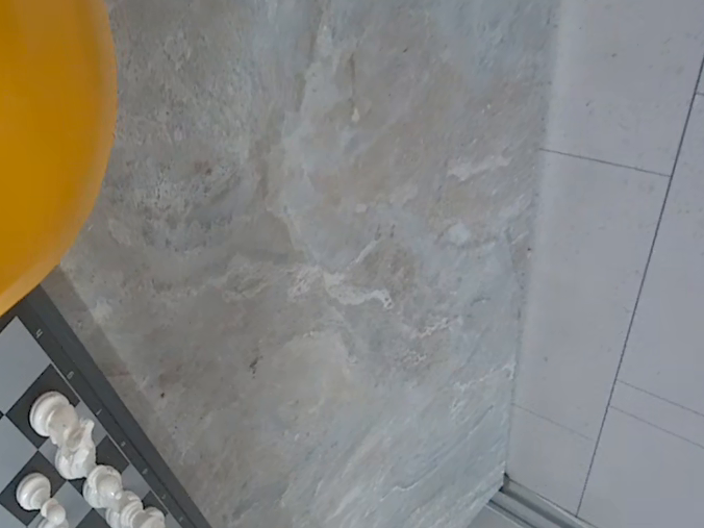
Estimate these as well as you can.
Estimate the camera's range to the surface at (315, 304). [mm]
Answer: 443 millimeters
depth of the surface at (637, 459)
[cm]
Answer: 81.3 centimeters
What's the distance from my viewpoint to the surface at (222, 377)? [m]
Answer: 0.393 meters
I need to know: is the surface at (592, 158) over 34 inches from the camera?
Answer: Nope
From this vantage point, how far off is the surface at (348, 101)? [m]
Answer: 0.399 meters
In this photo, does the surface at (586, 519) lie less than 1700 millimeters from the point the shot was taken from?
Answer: Yep
